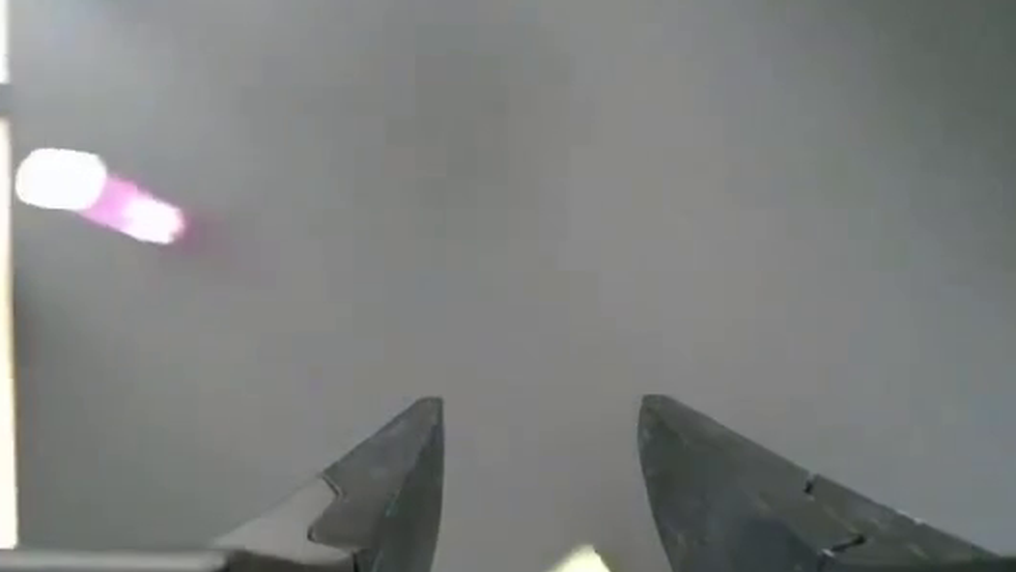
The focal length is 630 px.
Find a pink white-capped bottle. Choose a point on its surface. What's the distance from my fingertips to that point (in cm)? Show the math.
Where the fingertips would meet: pixel (540, 419), depth ≈ 10.9 cm
Pink white-capped bottle: pixel (62, 182), depth ≈ 28.2 cm
Forward = object depth - fingertip depth = 28.2 - 10.9 = 17.3 cm
Right of the fingertips ≈ -20.0 cm
Down from the fingertips ≈ -7.8 cm
Total distance = √(forward² + right² + down²) = √(17.3² + (-20.0)² + (-7.8)²) = 27.6 cm
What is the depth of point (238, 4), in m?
0.360
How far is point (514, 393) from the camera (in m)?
0.250
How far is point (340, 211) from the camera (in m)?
0.300
